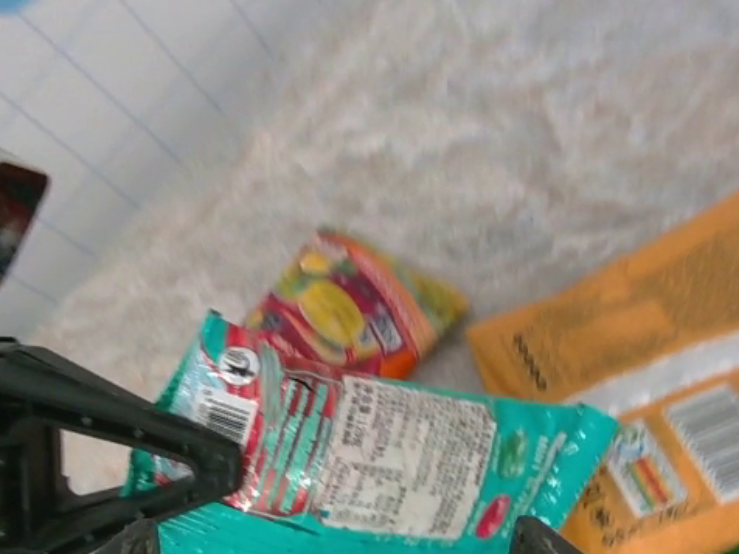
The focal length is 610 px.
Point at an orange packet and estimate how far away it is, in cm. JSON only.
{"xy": [708, 469], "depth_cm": 25.2}
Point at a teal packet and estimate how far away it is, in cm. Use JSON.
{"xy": [359, 545], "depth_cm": 19.8}
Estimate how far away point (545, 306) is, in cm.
32.6
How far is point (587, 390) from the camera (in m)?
0.289
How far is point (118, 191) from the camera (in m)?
0.634
